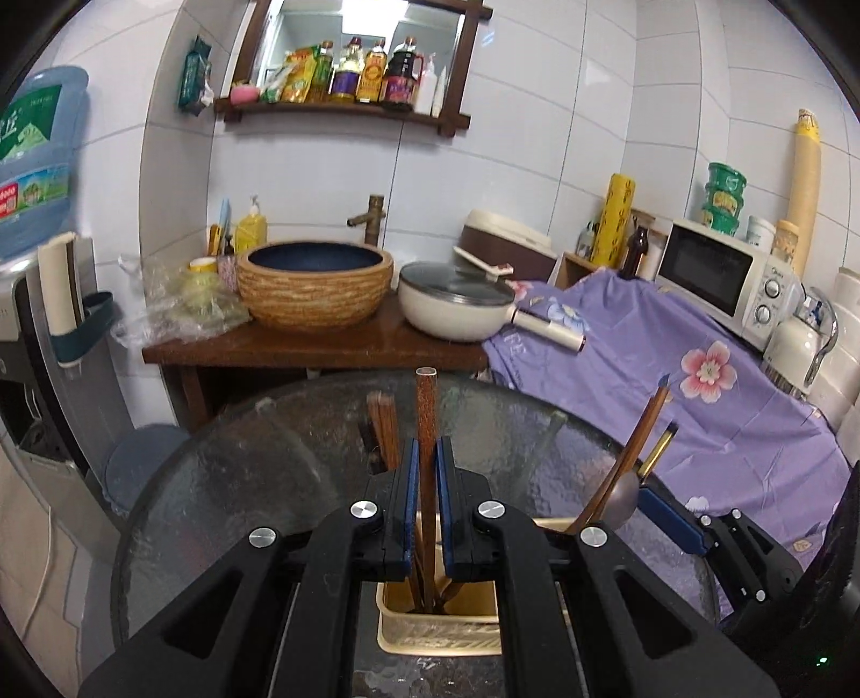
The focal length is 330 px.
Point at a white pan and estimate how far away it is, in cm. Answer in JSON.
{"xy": [457, 306], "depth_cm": 68.0}
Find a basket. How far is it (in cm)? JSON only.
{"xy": [436, 634], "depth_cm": 15.1}
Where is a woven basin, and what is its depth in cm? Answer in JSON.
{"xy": [314, 285], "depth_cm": 59.2}
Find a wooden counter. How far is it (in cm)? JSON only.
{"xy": [300, 344], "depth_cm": 63.9}
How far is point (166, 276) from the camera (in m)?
0.532
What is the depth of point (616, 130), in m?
0.920
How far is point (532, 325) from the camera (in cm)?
72.7
